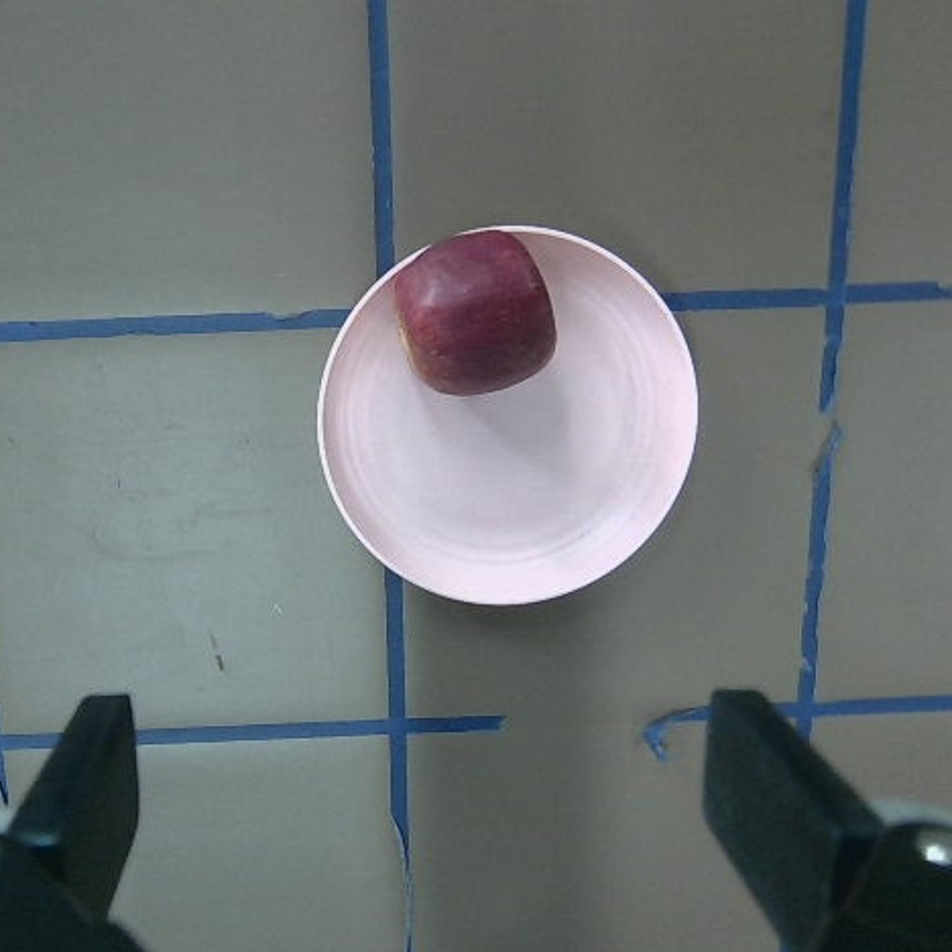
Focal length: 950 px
Q1. Give your best guess for how wide the dark red apple seen at [477, 314] is. (in inches)
A1. 2.7

